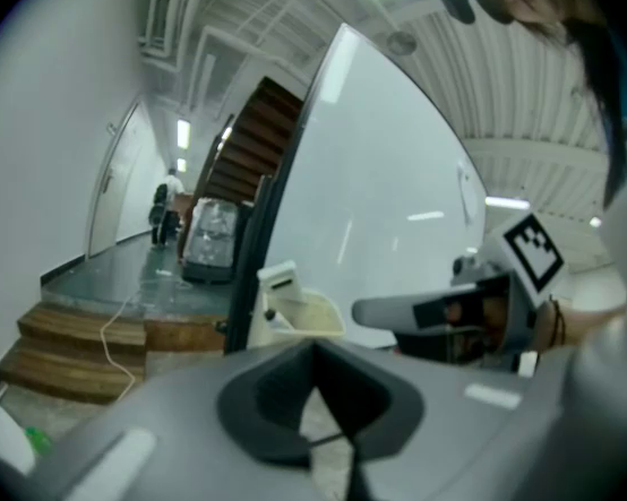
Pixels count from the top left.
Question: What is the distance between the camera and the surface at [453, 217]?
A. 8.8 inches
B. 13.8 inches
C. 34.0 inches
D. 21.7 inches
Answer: D

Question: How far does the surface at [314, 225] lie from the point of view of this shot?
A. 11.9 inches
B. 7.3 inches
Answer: A

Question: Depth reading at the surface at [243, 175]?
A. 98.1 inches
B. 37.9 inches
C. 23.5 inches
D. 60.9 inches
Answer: A

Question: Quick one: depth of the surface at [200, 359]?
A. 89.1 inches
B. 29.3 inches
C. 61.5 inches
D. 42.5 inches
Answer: D

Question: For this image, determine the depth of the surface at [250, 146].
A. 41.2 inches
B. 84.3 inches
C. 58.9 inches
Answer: B

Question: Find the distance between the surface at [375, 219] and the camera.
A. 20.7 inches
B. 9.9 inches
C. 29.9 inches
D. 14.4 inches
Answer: D

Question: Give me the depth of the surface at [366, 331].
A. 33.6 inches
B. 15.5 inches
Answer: B

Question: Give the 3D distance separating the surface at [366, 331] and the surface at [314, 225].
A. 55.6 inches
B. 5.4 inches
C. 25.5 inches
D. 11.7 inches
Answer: D

